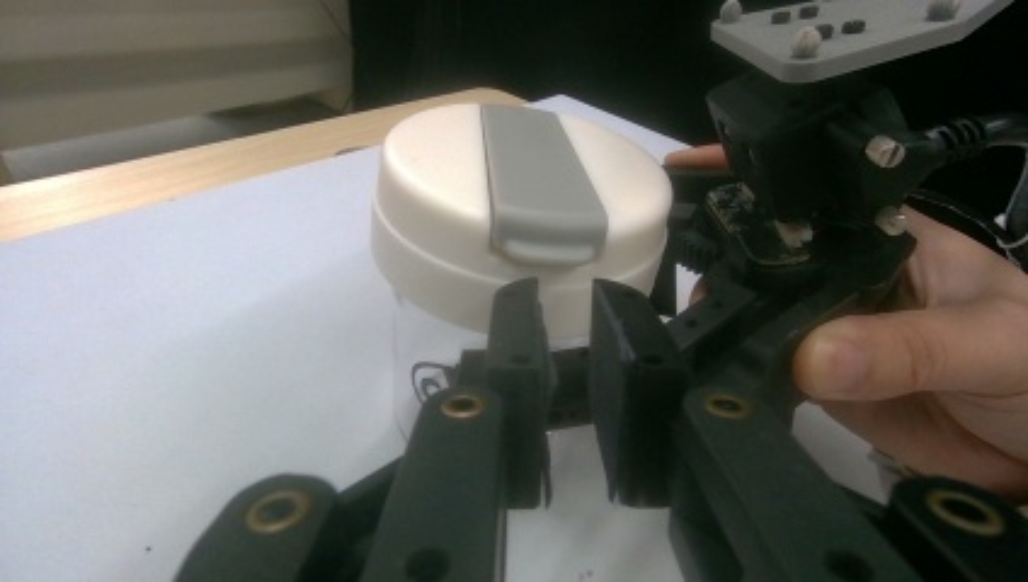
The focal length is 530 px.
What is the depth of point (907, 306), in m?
0.146
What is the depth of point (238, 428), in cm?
19.7
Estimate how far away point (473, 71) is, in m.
1.268
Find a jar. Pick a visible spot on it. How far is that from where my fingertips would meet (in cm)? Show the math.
Where the fingertips would meet: pixel (559, 326), depth ≈ 11.4 cm
Jar: pixel (522, 207), depth ≈ 10.1 cm
Ahead = object depth - fingertip depth = 10.1 - 11.4 = -1.3 cm
Right of the fingertips ≈ -0.8 cm
Down from the fingertips ≈ -2.4 cm
Straight-line distance = √(ahead² + right² + down²) = √((-1.3)² + (-0.8)² + (-2.4)²) = 2.8 cm
